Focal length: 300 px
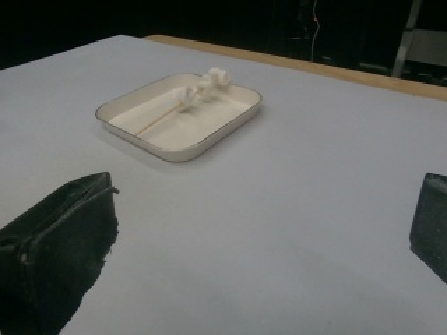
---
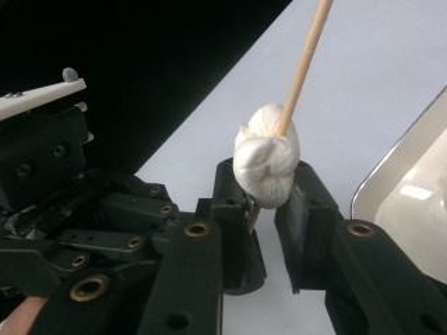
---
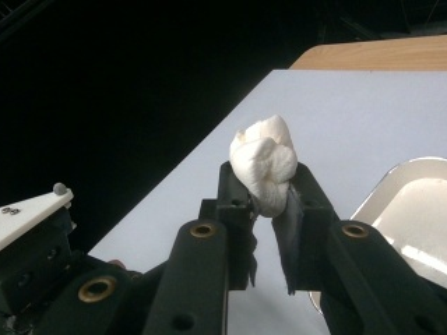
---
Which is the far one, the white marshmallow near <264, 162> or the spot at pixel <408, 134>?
Out of the white marshmallow near <264, 162> and the spot at pixel <408, 134>, the one further from the camera is the spot at pixel <408, 134>.
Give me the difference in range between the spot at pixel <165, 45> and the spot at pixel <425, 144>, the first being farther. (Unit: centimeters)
From the viewpoint, the spot at pixel <165, 45> is farther than the spot at pixel <425, 144> by approximately 73.0 cm.
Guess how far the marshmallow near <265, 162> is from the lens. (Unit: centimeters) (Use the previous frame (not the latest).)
The estimated depth of the marshmallow near <265, 162> from the camera is 8.4 cm.
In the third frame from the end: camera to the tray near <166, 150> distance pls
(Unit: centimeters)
Seen from the camera, the tray near <166, 150> lies at a depth of 27.7 cm.
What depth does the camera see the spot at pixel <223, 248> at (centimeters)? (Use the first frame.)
From where the picture was taken, the spot at pixel <223, 248> is about 20.7 cm away.
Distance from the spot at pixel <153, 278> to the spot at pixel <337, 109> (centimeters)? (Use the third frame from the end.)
The real-world distance between the spot at pixel <337, 109> and the spot at pixel <153, 278> is approximately 27.6 cm.
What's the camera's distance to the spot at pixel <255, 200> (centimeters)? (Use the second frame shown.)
Measured from the camera, the spot at pixel <255, 200> is 8.8 cm away.
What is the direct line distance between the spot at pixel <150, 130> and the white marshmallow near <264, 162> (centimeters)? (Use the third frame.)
The segment joining the spot at pixel <150, 130> and the white marshmallow near <264, 162> has a length of 100.8 cm.
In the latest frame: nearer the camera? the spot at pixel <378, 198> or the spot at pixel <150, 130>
Looking at the spot at pixel <378, 198> and the spot at pixel <150, 130>, what sits nearer the lens is the spot at pixel <378, 198>.
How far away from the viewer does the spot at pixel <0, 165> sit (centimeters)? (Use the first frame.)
The distance from the camera to the spot at pixel <0, 165> comes out to 30.2 cm.
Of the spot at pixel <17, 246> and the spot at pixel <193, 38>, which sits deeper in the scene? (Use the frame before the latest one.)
Of the spot at pixel <17, 246> and the spot at pixel <193, 38>, the more remote from the camera is the spot at pixel <193, 38>.
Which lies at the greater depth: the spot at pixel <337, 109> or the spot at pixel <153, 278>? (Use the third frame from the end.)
When the spot at pixel <337, 109> and the spot at pixel <153, 278> are compared by camera distance, the farther is the spot at pixel <337, 109>.
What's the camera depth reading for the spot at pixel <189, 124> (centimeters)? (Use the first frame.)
The spot at pixel <189, 124> has a depth from the camera of 33.8 cm.
